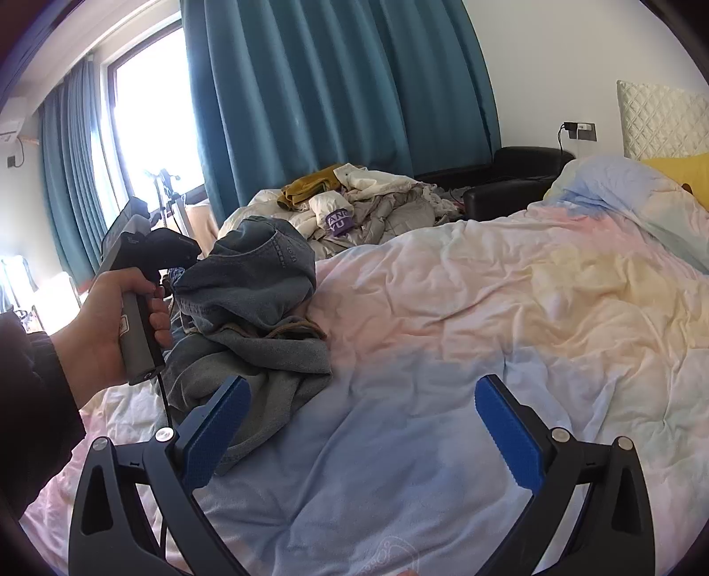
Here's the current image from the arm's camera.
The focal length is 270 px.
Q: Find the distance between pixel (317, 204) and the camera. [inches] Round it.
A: 35
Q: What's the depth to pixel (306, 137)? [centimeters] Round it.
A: 117
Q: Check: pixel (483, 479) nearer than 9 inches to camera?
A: yep
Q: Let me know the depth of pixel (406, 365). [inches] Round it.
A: 11
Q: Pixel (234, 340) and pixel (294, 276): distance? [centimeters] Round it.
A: 13
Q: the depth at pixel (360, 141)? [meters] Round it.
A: 1.24
